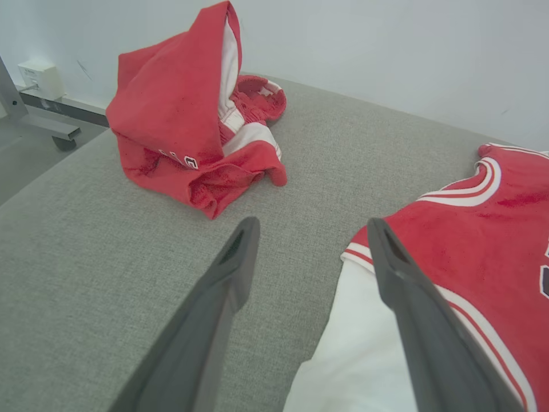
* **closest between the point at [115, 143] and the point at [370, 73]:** The point at [115, 143]
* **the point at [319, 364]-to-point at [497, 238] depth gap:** 42 mm
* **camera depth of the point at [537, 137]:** 536 mm
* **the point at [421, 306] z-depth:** 67 mm
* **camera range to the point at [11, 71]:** 878 mm
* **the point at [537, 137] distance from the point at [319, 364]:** 711 mm
